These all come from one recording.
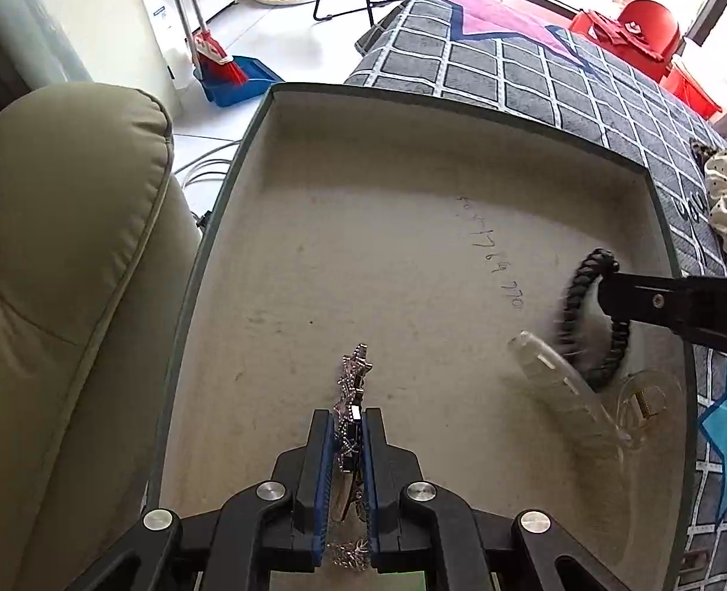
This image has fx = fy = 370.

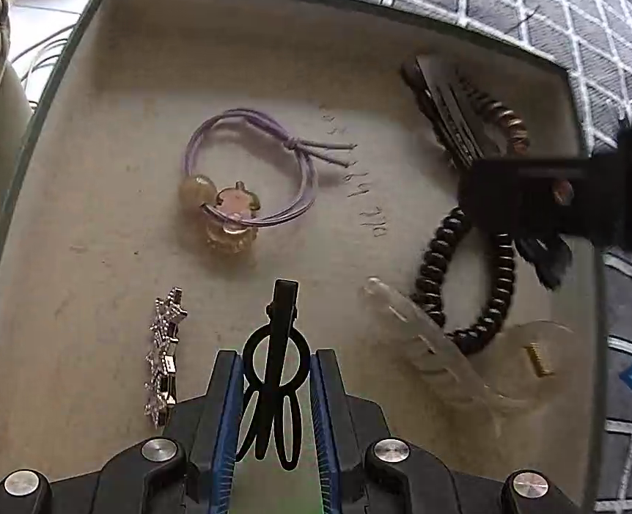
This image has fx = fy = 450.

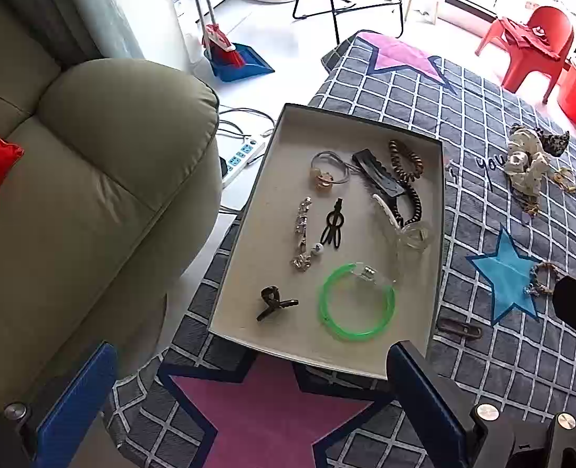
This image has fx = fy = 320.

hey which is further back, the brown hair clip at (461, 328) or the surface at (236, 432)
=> the brown hair clip at (461, 328)
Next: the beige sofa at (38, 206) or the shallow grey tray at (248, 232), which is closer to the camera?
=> the shallow grey tray
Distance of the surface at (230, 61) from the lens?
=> 116.4cm
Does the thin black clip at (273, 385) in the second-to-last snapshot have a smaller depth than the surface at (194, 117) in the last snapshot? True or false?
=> true
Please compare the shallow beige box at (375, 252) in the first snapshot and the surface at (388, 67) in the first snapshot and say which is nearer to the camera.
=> the shallow beige box at (375, 252) in the first snapshot
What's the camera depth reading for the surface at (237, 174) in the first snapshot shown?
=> 13.6cm
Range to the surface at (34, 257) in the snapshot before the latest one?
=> 13.3cm
